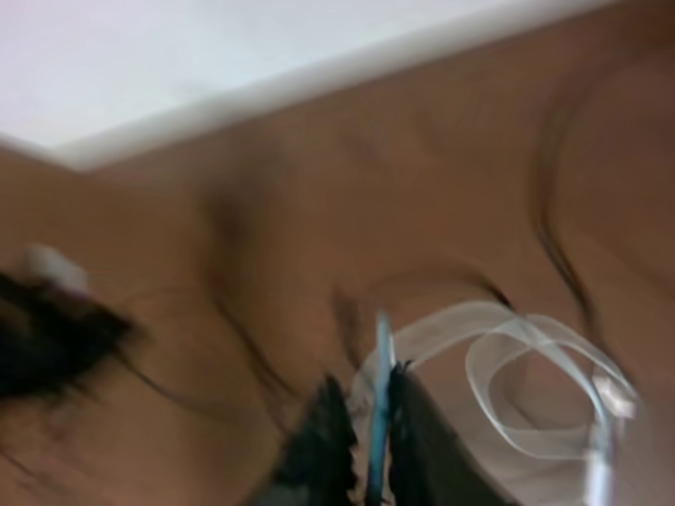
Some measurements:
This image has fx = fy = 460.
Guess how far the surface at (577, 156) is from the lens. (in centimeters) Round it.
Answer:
41
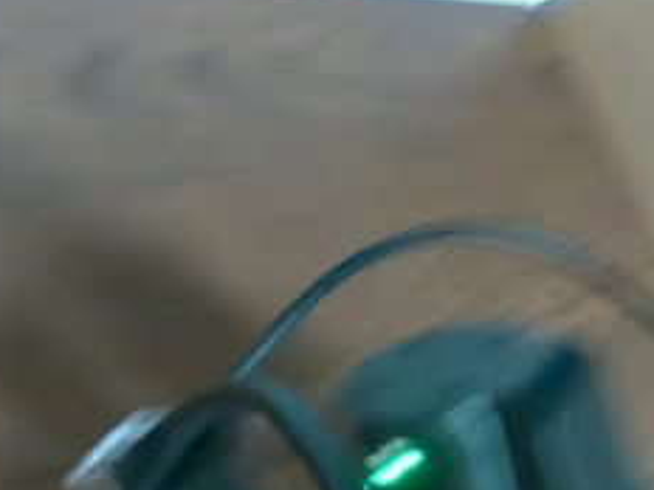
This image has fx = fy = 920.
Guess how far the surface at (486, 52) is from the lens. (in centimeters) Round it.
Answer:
86
